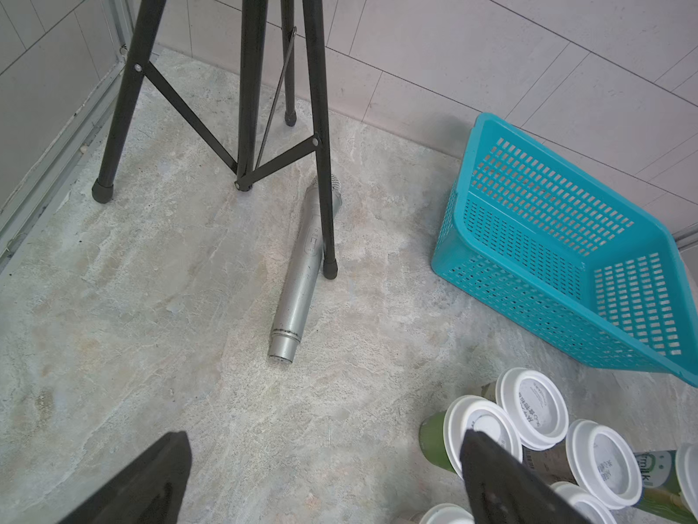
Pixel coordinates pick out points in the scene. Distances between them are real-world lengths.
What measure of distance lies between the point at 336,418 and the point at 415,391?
0.321 feet

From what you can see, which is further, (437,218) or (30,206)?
(437,218)

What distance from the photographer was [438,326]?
1.266ft

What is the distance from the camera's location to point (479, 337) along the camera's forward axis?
0.40 meters

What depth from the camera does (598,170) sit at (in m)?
0.61

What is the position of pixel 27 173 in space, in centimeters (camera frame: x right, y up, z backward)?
(-39.0, 10.1, -33.0)

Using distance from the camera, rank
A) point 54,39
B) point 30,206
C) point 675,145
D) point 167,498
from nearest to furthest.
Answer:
point 167,498 < point 30,206 < point 54,39 < point 675,145

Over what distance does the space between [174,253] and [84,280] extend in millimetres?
82

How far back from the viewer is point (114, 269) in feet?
0.92

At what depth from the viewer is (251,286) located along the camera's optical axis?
32.2 centimetres

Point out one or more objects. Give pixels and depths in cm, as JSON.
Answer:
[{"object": "teal basket", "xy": [463, 181], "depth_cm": 36.1}, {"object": "grey metal cylinder", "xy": [305, 272], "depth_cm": 32.0}]

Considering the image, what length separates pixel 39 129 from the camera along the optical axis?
341mm

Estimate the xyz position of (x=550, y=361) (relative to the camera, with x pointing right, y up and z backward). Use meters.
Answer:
(0.280, -0.131, -0.427)

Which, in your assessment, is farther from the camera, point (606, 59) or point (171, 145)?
point (606, 59)

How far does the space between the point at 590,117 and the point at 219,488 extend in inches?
28.45

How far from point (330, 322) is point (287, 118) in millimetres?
298

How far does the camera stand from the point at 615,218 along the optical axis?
49.0 cm

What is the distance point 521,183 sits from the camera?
0.49 metres
